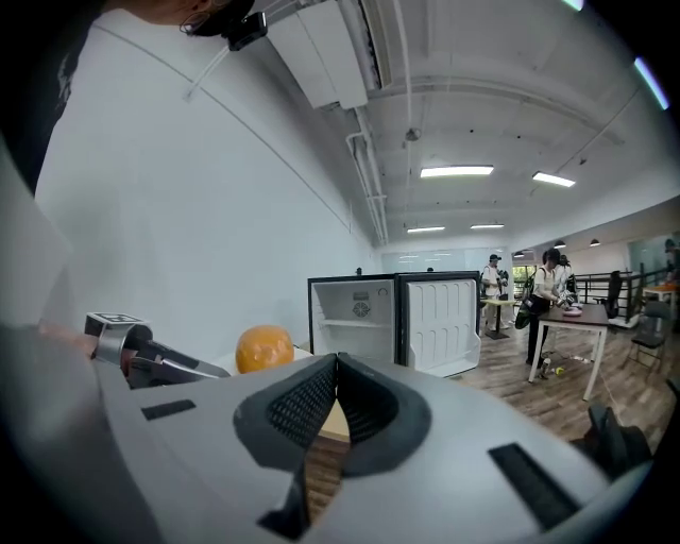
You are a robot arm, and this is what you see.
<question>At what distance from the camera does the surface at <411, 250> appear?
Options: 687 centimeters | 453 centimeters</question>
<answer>453 centimeters</answer>
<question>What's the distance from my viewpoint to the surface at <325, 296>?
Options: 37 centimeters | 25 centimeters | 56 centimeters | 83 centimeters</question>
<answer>83 centimeters</answer>
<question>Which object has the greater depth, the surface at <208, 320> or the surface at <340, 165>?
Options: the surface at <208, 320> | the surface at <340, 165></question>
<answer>the surface at <340, 165></answer>
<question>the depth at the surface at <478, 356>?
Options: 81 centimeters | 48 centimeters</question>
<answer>48 centimeters</answer>
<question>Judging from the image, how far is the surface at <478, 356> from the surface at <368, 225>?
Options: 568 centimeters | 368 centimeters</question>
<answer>368 centimeters</answer>
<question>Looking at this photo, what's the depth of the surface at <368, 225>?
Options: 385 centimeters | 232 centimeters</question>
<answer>385 centimeters</answer>
